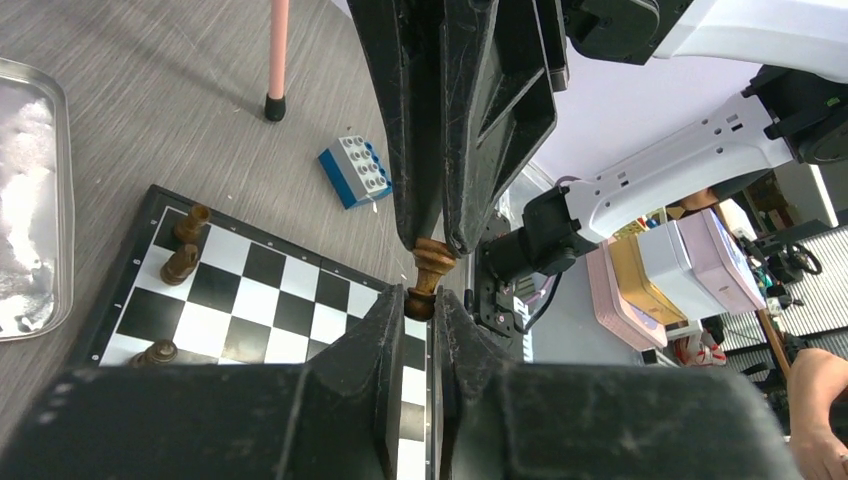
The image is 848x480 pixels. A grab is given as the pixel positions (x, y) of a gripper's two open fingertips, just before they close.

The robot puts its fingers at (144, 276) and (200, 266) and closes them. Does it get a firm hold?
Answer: Yes

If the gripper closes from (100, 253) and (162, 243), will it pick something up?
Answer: No

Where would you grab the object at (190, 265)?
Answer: [[145, 276], [199, 267]]

